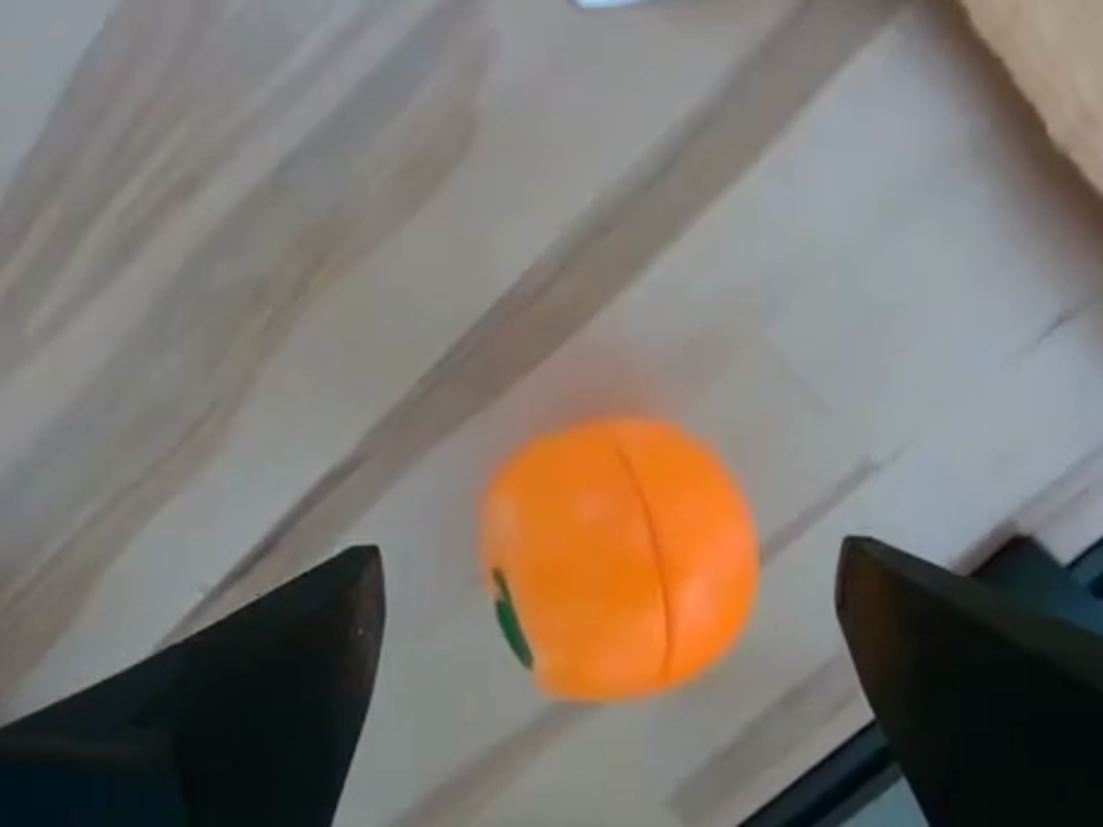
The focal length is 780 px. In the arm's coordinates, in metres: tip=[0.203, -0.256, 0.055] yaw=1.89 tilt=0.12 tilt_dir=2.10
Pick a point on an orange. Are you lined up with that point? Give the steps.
Orange: pixel (618, 590)
Going straight down, the gripper lands at: (583, 516)
Offset right in the image ≈ 0.005 m
Offset up in the image ≈ -0.010 m
Image right, in the arm's axes = (cos(yaw), sin(yaw)) = (cos(1.89), sin(1.89)) = (-0.314, 0.949)
Image up, in the arm's axes = (-sin(yaw), cos(yaw)) = (-0.949, -0.314)
Move = offset right * image right + offset up * image up = 0.005 * (-0.314, 0.949) + (-0.010) * (-0.949, -0.314) = (0.008, 0.008) m
Target = tip + move = (0.203, -0.256) + (0.008, 0.008) = (0.211, -0.248) m
Length of the move = sqrt(0.008^2 + 0.008^2) = 0.011 m
Lined up (within 0.02 m)? 0.011 < 0.02, so yes
